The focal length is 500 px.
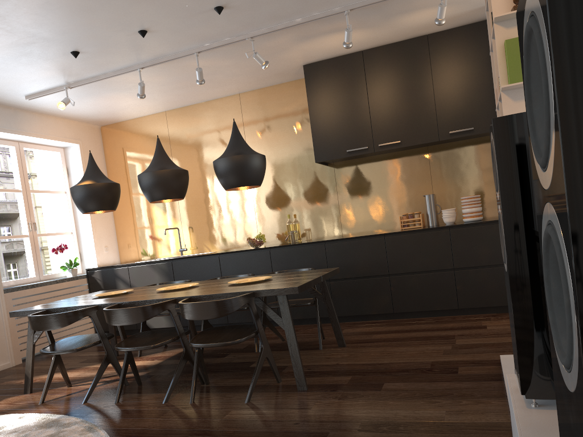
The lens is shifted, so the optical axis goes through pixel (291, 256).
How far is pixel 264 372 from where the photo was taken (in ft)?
12.5

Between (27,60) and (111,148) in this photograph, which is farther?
(111,148)

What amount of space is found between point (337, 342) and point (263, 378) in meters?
0.88

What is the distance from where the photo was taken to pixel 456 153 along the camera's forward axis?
17.8 feet

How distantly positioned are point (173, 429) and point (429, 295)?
2985mm

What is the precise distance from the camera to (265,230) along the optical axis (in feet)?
20.5

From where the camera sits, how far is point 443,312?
498cm

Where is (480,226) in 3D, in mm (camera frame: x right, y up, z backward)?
(1789, 286, -4773)

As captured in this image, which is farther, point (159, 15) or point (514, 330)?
point (159, 15)

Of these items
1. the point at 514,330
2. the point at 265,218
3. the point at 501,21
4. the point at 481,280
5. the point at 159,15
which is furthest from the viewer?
the point at 265,218

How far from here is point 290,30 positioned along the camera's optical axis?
444cm

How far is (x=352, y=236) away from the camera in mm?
5200

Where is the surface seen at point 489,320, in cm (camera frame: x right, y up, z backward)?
(180, -58, -457)

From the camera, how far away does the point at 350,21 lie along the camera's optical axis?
443 cm

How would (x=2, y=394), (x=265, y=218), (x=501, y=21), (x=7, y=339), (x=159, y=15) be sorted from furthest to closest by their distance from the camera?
(x=265, y=218) > (x=7, y=339) > (x=2, y=394) > (x=159, y=15) > (x=501, y=21)

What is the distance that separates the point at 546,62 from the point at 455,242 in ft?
14.7

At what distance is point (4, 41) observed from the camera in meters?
3.93

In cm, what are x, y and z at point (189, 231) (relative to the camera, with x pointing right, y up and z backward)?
(-134, 32, -662)

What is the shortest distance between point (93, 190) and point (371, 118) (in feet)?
9.28

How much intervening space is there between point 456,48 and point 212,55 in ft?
7.77

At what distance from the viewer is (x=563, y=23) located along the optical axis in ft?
1.67

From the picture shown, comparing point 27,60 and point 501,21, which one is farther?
point 27,60

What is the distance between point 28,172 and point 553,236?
2488 inches
